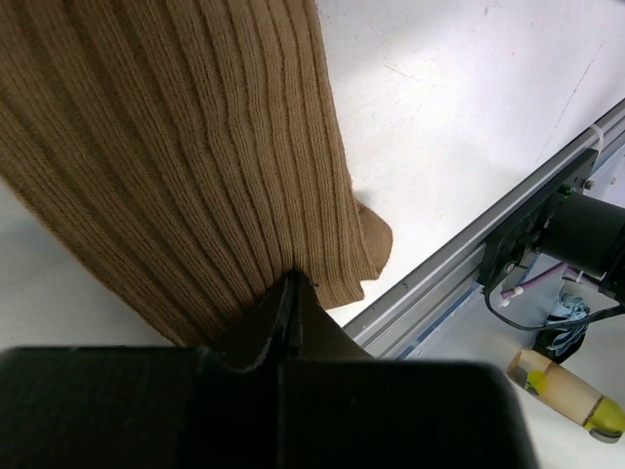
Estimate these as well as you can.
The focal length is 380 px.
Operator: At what distance from the camera does the spot at pixel (22, 206) appear? Answer in mm.
Robot: 86 mm
Operator: Say the depth of the spot at pixel (432, 204). Answer in mm.
Robot: 219 mm
Operator: How far back from the lens is the spot at pixel (507, 267)? Answer in mm.
Robot: 341 mm
